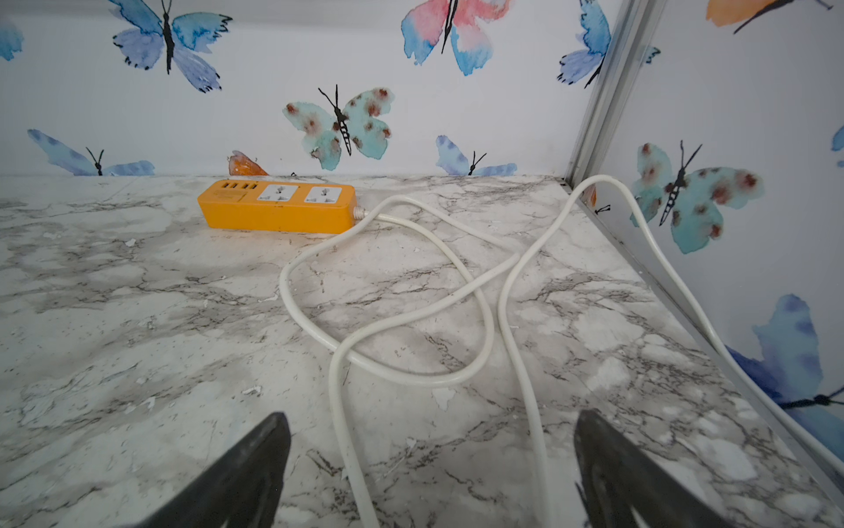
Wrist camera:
Operator: Determine if the end effector, advanced 0.5 metres along its pointing direction, would still be short of the orange power strip. Answer yes or no.
Robot: No.
Operator: lateral offset of the orange power strip from the gripper fingers? Use m. Count left as positive.
Robot: 0.154
